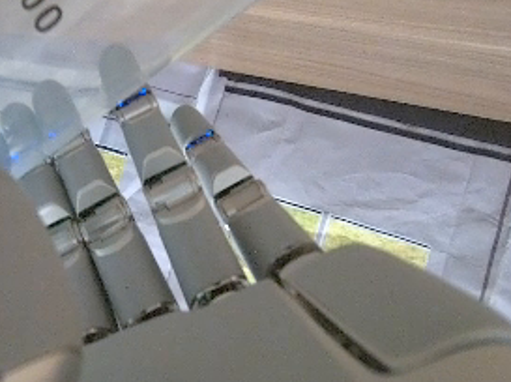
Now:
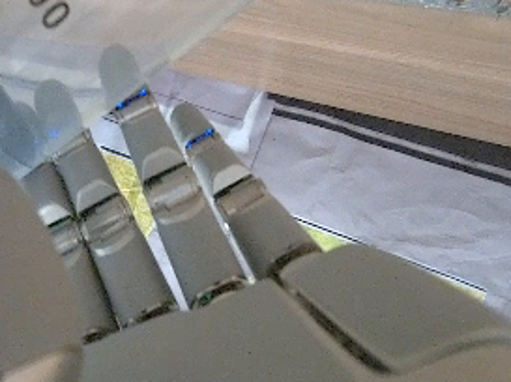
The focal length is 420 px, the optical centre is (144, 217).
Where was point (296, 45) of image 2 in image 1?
[241, 16]
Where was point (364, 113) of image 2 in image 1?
[309, 85]
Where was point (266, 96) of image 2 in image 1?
[218, 73]
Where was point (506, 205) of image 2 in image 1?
[443, 165]
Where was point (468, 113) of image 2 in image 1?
[405, 77]
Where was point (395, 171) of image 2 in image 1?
[343, 140]
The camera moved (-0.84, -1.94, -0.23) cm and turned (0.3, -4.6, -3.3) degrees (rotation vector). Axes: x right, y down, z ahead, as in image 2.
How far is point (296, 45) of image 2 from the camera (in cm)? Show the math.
In image 1: (241, 16)
Lens distortion: small, but non-square pixels can throw off triangulation
Estimated depth ≈ 38.3 cm
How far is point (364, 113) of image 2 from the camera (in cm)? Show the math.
In image 1: (309, 85)
Lens distortion: small, but non-square pixels can throw off triangulation
Estimated depth ≈ 49.8 cm
